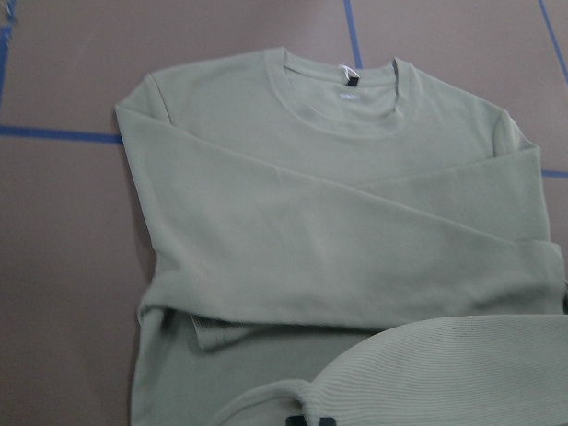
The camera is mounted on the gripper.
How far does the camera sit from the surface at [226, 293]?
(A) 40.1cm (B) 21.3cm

A

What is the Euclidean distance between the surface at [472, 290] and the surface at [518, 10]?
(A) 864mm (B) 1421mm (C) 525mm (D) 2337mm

C

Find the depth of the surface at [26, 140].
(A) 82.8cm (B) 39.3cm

B

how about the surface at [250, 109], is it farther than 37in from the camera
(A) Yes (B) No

B

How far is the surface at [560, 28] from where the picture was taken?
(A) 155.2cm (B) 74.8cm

B

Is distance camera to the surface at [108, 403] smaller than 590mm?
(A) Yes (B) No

A

